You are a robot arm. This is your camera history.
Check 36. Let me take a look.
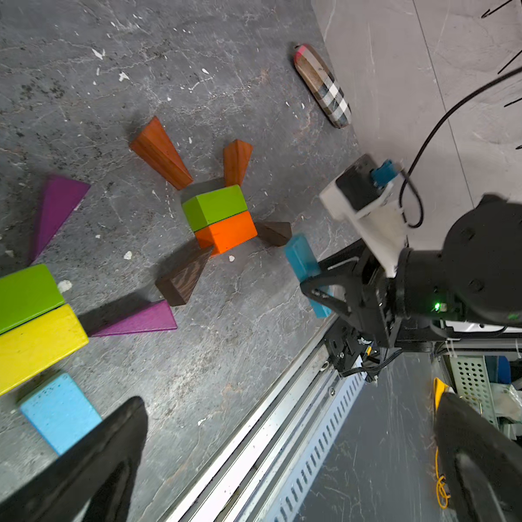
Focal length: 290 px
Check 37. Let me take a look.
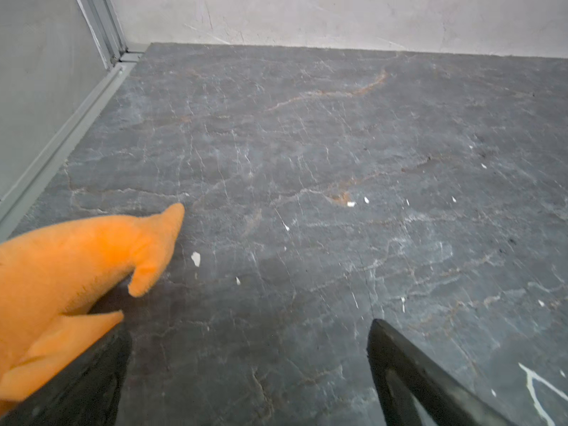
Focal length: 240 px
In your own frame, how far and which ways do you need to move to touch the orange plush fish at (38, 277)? left 10.2 centimetres, then up 0.6 centimetres, then forward 2.5 centimetres
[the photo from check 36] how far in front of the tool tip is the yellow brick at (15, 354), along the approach 6.6 centimetres
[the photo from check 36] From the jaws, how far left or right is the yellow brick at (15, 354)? left 16.4 centimetres
